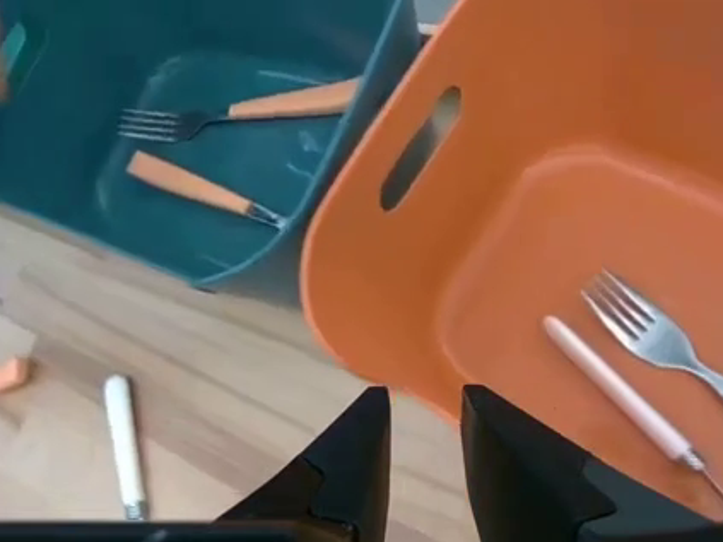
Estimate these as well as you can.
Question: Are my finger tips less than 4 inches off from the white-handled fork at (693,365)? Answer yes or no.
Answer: No.

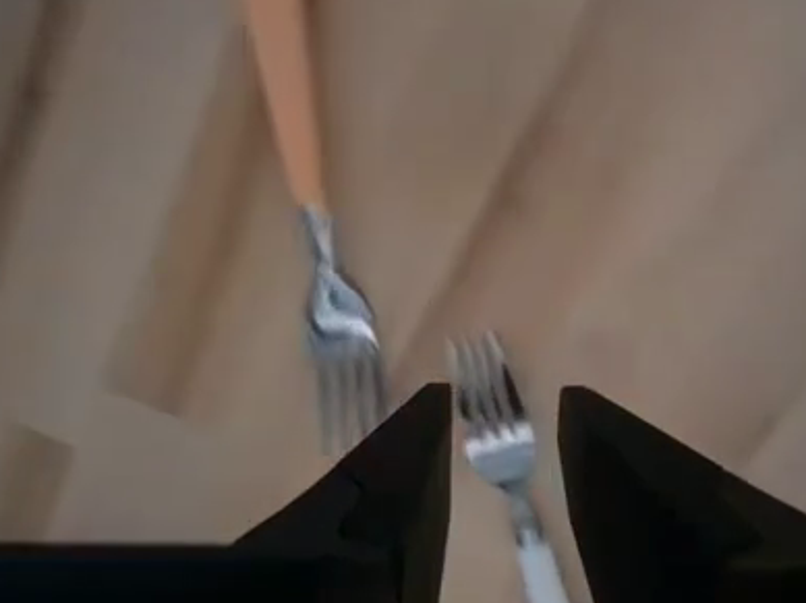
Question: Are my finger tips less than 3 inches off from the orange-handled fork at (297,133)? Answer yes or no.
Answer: No.

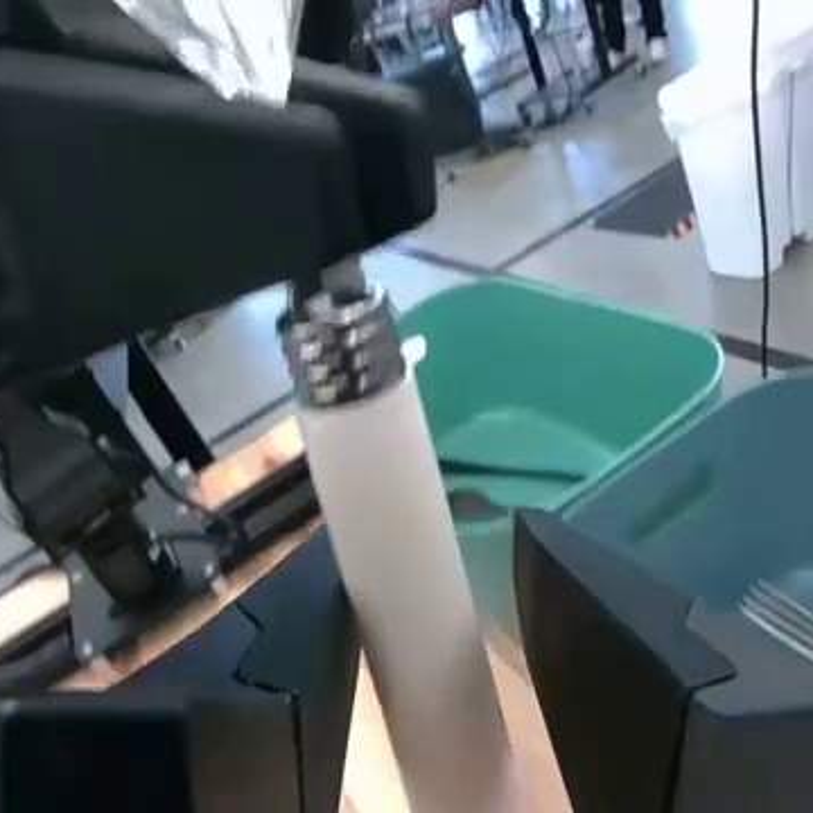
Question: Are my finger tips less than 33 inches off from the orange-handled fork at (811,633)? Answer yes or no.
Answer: Yes.

